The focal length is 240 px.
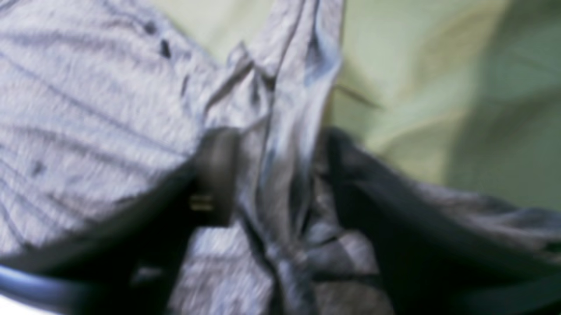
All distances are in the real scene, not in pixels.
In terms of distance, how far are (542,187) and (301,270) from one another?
146mm

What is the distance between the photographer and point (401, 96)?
161 millimetres

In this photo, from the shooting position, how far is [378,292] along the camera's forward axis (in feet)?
0.39

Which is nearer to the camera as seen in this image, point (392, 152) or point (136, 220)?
point (136, 220)

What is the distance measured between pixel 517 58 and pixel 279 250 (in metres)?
0.20

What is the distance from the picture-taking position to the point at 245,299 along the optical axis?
0.13 metres

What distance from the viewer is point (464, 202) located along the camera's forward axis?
0.13m

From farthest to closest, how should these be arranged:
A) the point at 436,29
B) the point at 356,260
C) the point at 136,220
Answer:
the point at 436,29, the point at 356,260, the point at 136,220

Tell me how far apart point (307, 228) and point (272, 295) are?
0.04 meters

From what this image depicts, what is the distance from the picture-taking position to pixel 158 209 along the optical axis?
0.07m

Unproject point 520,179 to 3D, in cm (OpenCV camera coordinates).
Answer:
(13.9, 1.2, 13.8)

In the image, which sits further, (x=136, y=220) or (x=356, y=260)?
(x=356, y=260)

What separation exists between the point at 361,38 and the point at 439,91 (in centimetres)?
6.6

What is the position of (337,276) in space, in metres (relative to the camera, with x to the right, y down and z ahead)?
(0.028, 0.060, 0.121)

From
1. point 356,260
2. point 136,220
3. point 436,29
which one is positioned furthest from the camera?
point 436,29

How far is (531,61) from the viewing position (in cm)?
15.4

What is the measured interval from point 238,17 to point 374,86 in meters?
0.12

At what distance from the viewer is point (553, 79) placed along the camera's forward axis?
0.15 metres

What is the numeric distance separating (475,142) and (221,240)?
16.3 cm

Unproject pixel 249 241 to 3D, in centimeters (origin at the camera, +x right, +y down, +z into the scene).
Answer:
(-1.8, 4.6, 13.1)

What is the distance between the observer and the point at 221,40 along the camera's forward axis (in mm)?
195

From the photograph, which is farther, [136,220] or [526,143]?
[526,143]

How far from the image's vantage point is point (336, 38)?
0.17 m
